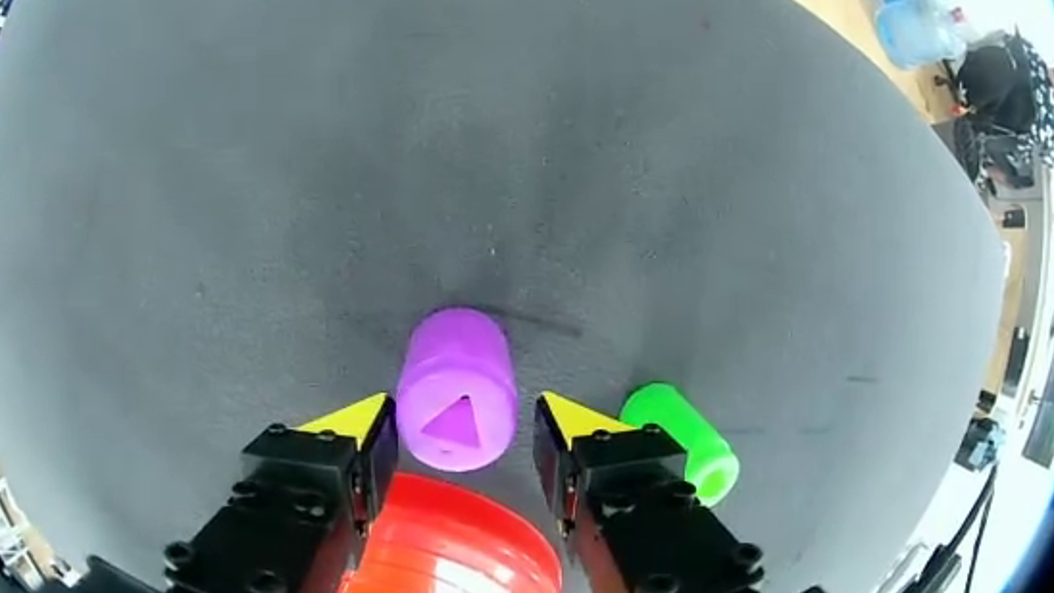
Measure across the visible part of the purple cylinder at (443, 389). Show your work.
Real span ≈ 2.9 cm
Opposite edges: (397, 389), (516, 389)
Span in pixels = 516 − 397 = 119 px
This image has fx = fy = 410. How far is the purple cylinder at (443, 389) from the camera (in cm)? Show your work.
Depth = focal length × real span ÷ span in pixels = 410 × 2.9 ÷ 119 = 10.0 cm
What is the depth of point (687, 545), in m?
0.049
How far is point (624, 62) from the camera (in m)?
0.135
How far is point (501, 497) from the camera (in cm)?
14.8
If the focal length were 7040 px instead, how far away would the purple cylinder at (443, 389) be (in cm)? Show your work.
Depth = focal length × real span ÷ span in pixels = 7040 × 2.9 ÷ 119 = 171.6 cm
